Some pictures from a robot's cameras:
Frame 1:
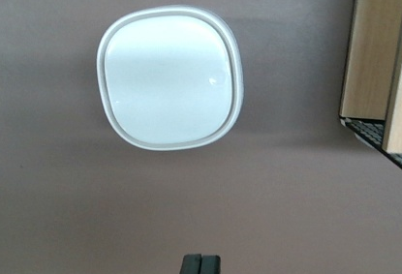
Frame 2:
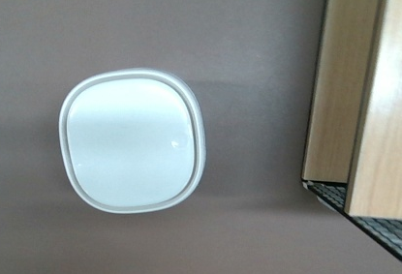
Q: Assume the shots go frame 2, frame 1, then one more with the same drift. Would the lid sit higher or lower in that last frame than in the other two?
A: higher
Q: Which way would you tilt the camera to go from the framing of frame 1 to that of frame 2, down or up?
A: up
